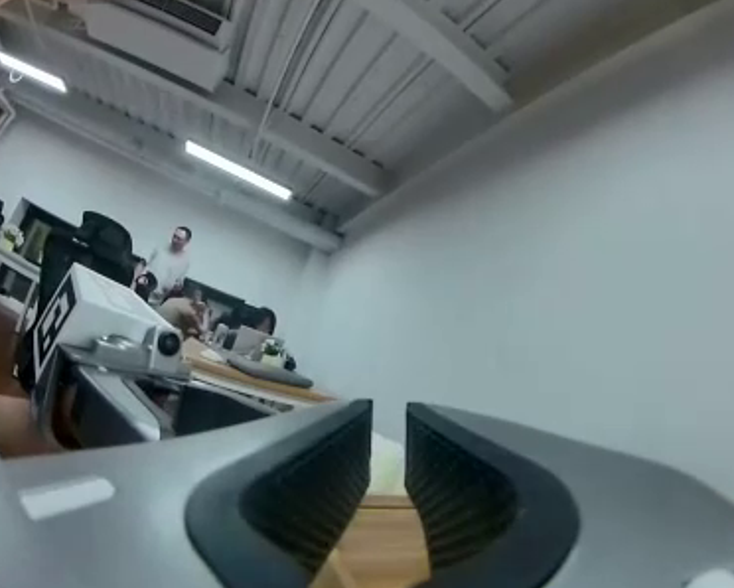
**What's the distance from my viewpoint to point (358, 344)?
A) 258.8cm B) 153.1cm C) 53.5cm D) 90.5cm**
A

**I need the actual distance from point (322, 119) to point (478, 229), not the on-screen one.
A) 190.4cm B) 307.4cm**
A

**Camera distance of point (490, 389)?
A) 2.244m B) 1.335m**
B

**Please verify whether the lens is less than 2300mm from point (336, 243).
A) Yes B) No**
B

